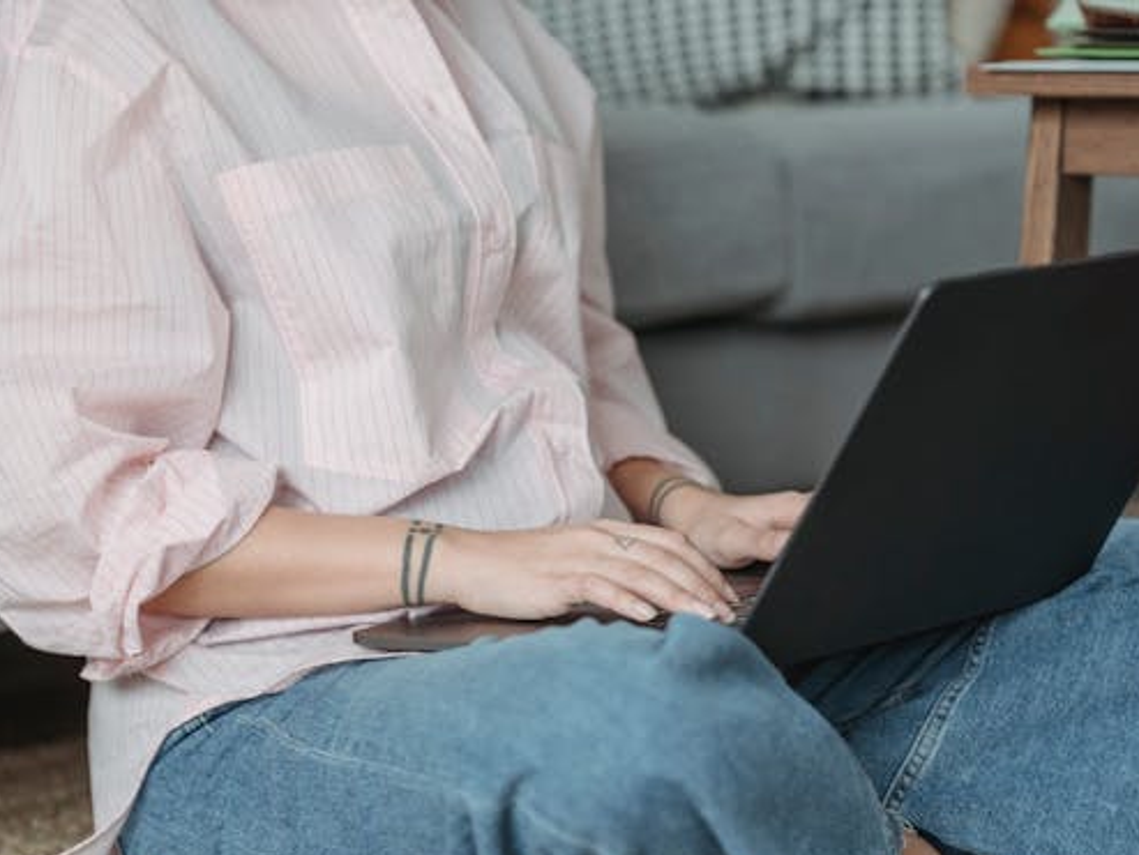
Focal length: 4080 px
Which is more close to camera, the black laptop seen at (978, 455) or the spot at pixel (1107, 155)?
the black laptop seen at (978, 455)
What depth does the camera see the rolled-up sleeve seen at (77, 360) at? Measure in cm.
approx. 222 centimeters
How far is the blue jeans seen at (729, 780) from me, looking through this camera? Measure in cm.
approx. 206 centimeters
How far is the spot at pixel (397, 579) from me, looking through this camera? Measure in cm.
approx. 224 centimeters
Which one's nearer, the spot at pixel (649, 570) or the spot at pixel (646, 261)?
the spot at pixel (649, 570)
